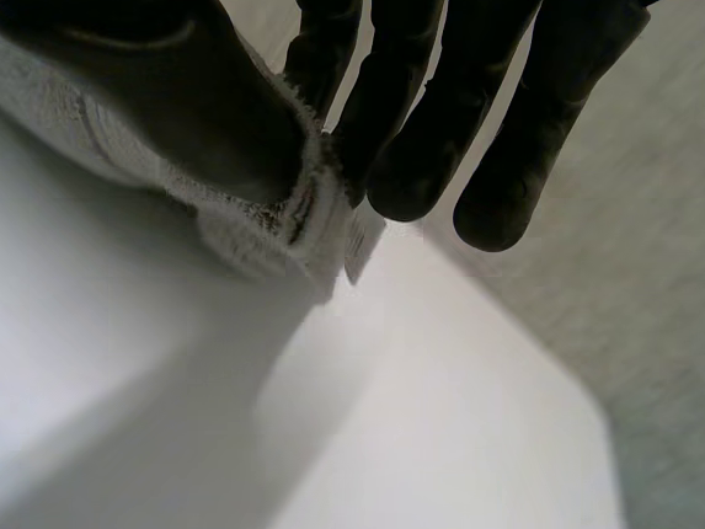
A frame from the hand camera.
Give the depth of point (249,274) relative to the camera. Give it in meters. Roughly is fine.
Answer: about 0.37 meters
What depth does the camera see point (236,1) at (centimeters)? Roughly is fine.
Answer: about 67 centimeters
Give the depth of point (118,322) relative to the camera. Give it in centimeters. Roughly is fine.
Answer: about 27 centimeters
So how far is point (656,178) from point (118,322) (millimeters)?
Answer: about 564 millimeters
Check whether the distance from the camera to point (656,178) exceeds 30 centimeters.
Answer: yes
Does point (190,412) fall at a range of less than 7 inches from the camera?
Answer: no
